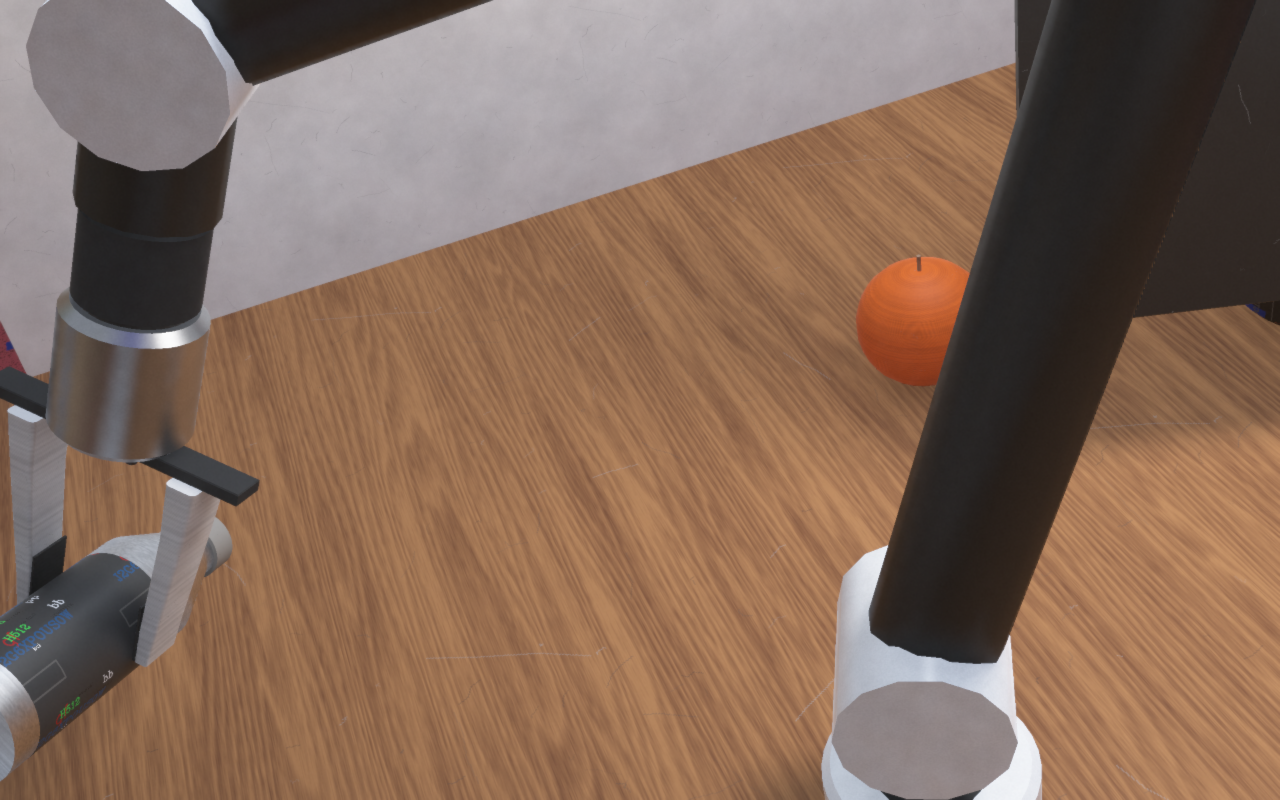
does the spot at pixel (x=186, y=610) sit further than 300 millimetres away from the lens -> yes
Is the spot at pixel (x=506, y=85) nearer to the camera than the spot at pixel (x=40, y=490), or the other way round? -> the spot at pixel (x=40, y=490)
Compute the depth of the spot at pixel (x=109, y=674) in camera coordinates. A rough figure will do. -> 664 millimetres
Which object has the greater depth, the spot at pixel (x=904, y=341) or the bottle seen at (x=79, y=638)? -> the spot at pixel (x=904, y=341)
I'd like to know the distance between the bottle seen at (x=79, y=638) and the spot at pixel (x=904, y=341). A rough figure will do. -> 481 millimetres
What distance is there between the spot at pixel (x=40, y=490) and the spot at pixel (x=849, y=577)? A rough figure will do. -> 350 millimetres
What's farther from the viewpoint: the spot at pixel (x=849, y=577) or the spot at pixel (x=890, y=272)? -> the spot at pixel (x=890, y=272)
